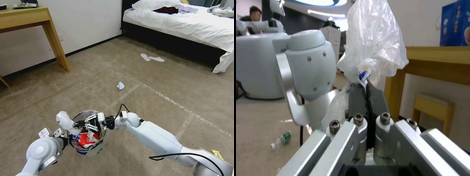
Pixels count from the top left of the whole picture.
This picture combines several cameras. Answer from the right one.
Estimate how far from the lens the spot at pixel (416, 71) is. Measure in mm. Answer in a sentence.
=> Measured from the camera, the spot at pixel (416, 71) is 1565 millimetres away.
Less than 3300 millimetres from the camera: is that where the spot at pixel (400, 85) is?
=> yes
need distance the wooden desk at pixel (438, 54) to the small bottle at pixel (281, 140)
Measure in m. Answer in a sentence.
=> The distance separating the wooden desk at pixel (438, 54) and the small bottle at pixel (281, 140) is roughly 1.420 metres.
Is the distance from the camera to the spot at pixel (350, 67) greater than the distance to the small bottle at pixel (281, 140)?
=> no
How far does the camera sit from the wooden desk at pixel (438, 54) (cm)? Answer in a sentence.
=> The z-distance from the camera to the wooden desk at pixel (438, 54) is 101.4 centimetres.
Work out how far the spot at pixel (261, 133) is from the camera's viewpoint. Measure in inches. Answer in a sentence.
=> In this image, the depth of the spot at pixel (261, 133) is roughly 41.3 inches.
